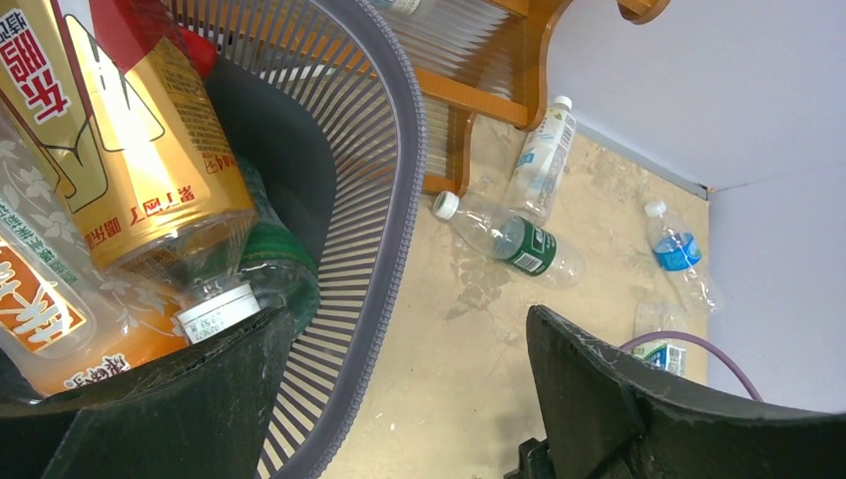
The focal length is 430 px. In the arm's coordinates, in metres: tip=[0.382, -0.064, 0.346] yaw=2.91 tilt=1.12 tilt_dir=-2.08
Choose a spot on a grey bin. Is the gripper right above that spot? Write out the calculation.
Grey bin: at (347, 127)
Spot straight below the gripper: (357, 317)
Gap right in the picture: about 0.007 m, ignoring height (the point only appears left of the landing spot because of the viewpoint)
Gap up in the picture: about 0.114 m
Picture right, in the arm's axes = (cos(yaw), sin(yaw)) = (cos(2.91), sin(2.91)) = (-0.973, 0.230)
Picture up, in the arm's axes = (-sin(yaw), cos(yaw)) = (-0.230, -0.973)
Move = gap right * picture right + gap up * picture up = 0.007 * (-0.973, 0.230) + 0.114 * (-0.230, -0.973) = (-0.033, -0.109) m
New position = tip + move = (0.382, -0.064) + (-0.033, -0.109) = (0.349, -0.173) m
Distance to move = sqrt((-0.033)^2 + (-0.109)^2) = 0.114 m
Lined up (within 0.02 m)? 0.114 >= 0.02, so no
